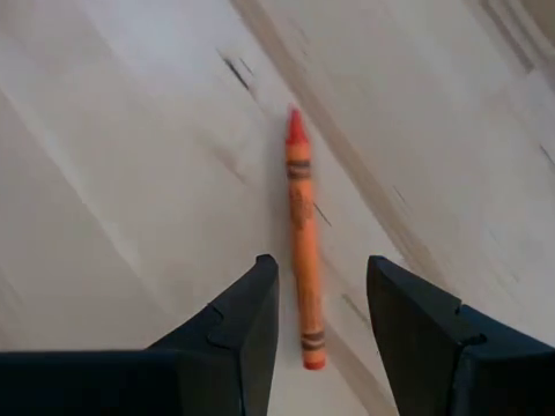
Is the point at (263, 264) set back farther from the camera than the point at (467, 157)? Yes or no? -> No
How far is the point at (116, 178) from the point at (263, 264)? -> 7.4 cm
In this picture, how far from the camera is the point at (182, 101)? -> 13.3 cm.
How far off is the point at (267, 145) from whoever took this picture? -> Maybe 13.1 cm.
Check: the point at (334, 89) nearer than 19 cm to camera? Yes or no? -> Yes
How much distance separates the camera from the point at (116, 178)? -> The camera is 14.0 cm from the point at (116, 178).
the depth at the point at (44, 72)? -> I'd estimate 13.8 cm.
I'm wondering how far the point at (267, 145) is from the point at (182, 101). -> Somewhere around 3.4 cm.
